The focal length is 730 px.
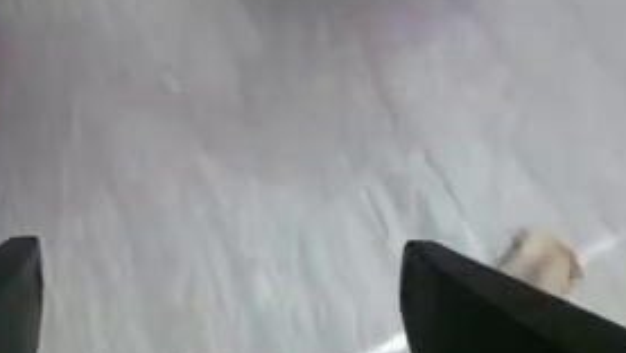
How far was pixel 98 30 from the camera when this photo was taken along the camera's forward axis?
14.03 inches

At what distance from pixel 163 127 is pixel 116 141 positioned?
0.078 ft

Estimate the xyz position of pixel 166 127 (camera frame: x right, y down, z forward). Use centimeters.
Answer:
(-6.8, -2.3, 33.5)

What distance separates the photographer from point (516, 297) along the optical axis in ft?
0.31

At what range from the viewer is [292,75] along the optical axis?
0.34 metres

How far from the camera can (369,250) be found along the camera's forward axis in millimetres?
307

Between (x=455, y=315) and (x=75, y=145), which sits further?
(x=75, y=145)

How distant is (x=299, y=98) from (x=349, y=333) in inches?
4.08

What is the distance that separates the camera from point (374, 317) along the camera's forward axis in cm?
29.9

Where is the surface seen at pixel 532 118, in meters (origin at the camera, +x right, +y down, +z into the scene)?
(0.085, -0.024, 0.318)

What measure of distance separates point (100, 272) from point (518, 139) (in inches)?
7.19

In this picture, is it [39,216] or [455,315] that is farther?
[39,216]

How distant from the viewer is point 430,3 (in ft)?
1.11

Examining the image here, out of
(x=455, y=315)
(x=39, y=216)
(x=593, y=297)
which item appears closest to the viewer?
(x=455, y=315)

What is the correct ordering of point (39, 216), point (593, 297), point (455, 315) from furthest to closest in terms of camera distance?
1. point (39, 216)
2. point (593, 297)
3. point (455, 315)

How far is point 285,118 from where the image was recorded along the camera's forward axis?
1.082ft

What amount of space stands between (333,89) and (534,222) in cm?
9.7

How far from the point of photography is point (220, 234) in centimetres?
31.6

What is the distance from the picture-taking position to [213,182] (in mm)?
324

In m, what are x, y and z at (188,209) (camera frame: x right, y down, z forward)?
(-0.055, 0.014, 0.321)

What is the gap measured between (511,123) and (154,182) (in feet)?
0.50

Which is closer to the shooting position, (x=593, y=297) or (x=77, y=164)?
(x=593, y=297)
